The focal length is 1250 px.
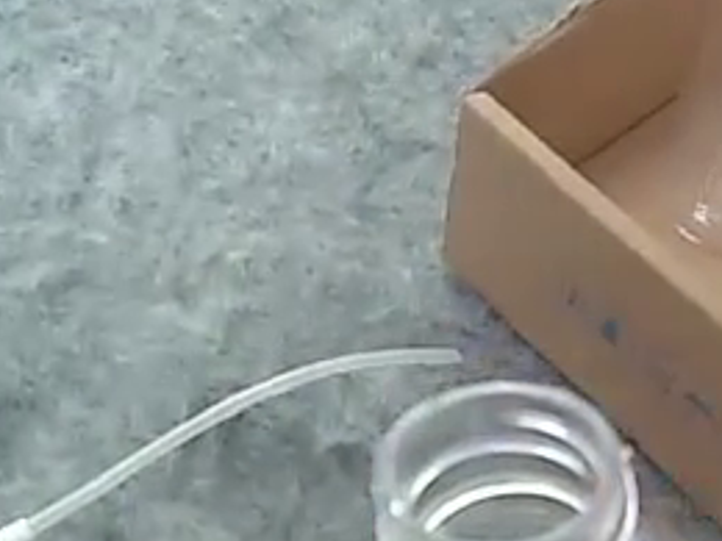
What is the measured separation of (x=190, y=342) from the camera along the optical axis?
271mm

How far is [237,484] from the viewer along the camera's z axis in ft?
0.83

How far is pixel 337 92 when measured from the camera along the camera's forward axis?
316mm

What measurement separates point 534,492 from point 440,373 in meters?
0.17

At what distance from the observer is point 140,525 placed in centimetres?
24.6

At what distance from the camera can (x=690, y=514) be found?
0.828 ft

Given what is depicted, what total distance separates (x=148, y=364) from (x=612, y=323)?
0.10 metres

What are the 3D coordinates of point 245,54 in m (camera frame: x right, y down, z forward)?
(-0.028, -0.053, 0.322)

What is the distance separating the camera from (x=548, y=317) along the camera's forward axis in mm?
259

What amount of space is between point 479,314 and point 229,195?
0.210 ft

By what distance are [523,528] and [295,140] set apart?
21.6 cm

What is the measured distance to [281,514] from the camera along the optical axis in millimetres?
248

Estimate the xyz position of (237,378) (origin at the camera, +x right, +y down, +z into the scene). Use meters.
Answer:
(-0.026, 0.023, 0.266)

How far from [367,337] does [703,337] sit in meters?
0.08

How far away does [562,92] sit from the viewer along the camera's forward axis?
27.2 centimetres

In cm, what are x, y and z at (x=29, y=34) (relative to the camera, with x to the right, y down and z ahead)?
(-7.8, -5.6, 32.1)

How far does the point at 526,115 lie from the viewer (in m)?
0.27

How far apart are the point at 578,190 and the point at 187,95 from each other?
0.392 ft
